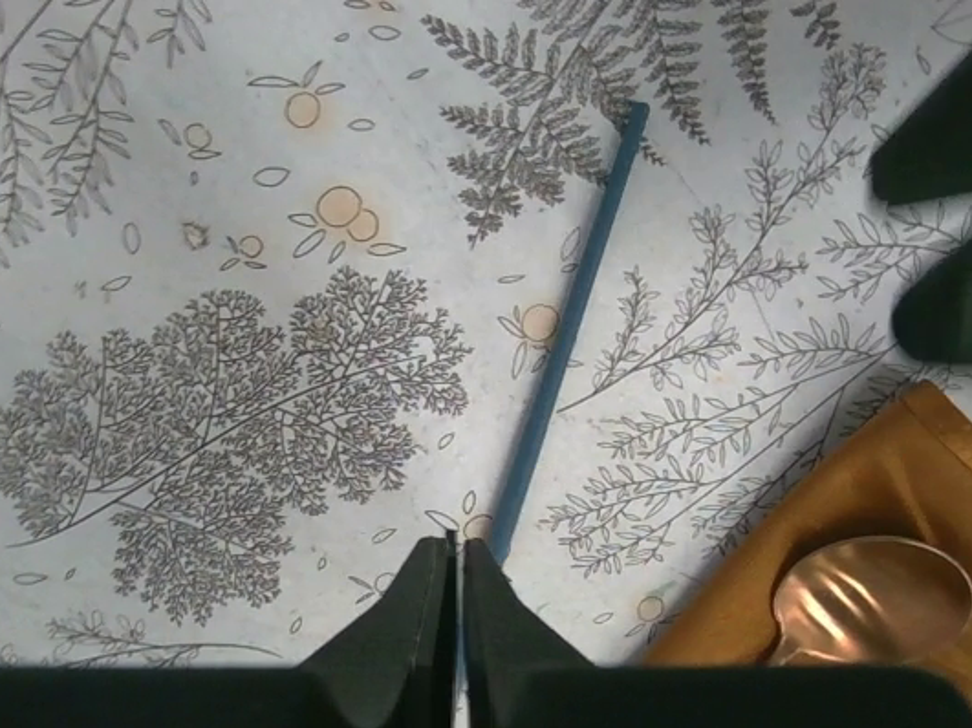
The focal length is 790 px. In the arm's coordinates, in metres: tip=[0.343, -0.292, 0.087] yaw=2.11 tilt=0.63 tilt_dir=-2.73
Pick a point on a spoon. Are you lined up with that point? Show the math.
Spoon: pixel (875, 599)
Going straight down, the gripper lands at: (434, 450)
Error right in the image ≈ 0.121 m
Error up in the image ≈ -0.039 m
Image right, in the arm's axes = (cos(yaw), sin(yaw)) = (cos(2.11), sin(2.11)) = (-0.513, 0.858)
Image up, in the arm's axes = (-sin(yaw), cos(yaw)) = (-0.858, -0.513)
Move = error right × image right + error up × image up = 0.121 × (-0.513, 0.858) + (-0.039) × (-0.858, -0.513) = (-0.029, 0.124) m
Target = tip + move = (0.343, -0.292) + (-0.029, 0.124) = (0.314, -0.168) m
Distance to move = √((-0.029)² + 0.124²) = 0.127 m
Lined up (within 0.02 m)? 0.127 ≥ 0.02, so no
